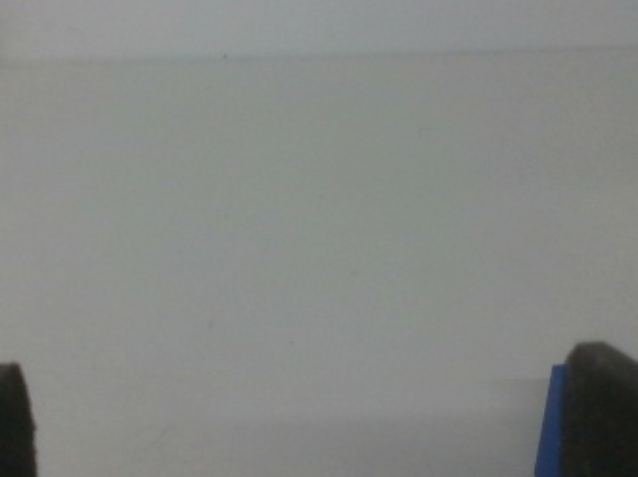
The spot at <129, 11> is 4 cm above the table.
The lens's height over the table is 25 cm.
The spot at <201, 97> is 0 cm above the table.
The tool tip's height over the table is 16 cm.
